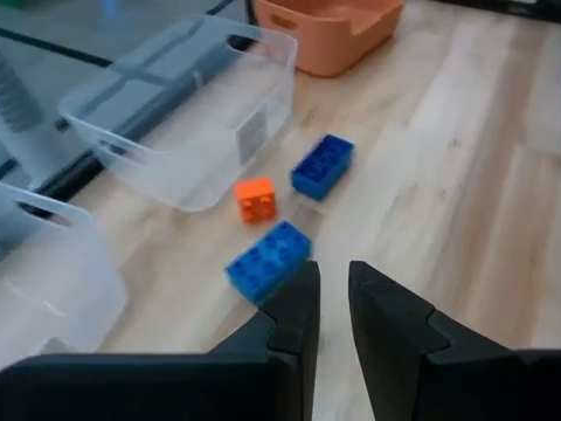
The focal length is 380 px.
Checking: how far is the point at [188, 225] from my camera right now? about 34.1 cm
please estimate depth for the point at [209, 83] about 47.3 cm
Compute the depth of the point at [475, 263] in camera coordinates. about 29.9 cm
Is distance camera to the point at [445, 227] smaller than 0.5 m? yes
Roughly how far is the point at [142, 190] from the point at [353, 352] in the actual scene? about 24.1 cm
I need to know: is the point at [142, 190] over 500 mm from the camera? no
